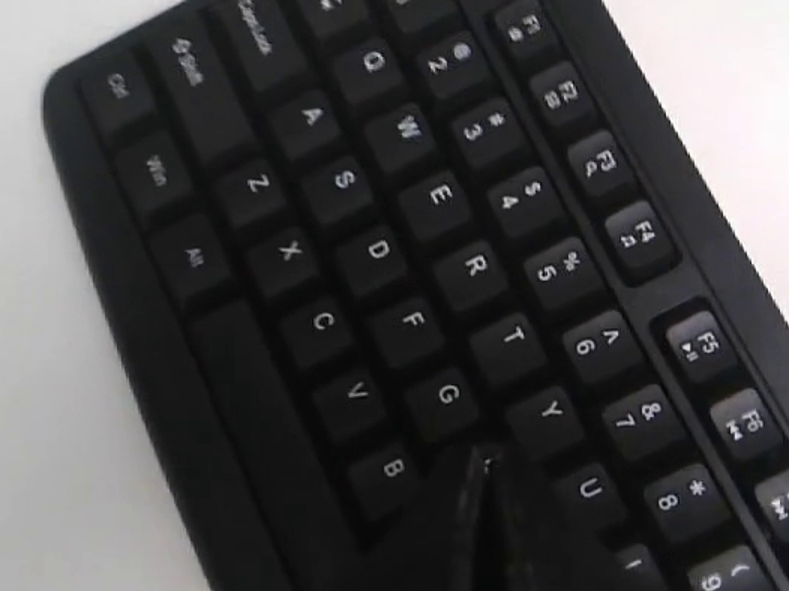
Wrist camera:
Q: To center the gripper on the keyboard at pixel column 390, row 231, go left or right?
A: left
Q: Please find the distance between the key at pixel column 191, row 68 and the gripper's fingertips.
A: 137 mm
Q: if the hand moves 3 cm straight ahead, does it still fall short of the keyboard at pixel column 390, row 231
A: yes
